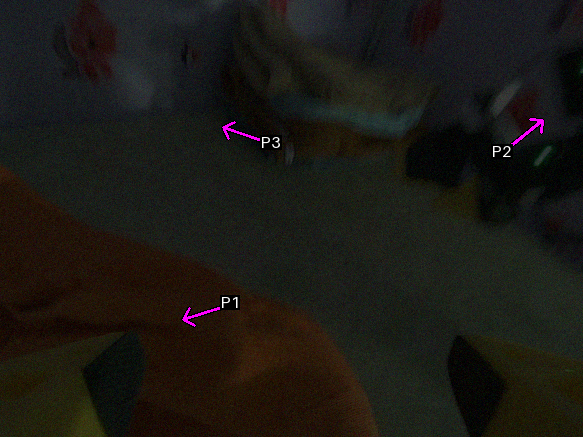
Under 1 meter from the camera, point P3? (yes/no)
Yes.
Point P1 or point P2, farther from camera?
point P2
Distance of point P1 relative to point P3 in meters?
0.495
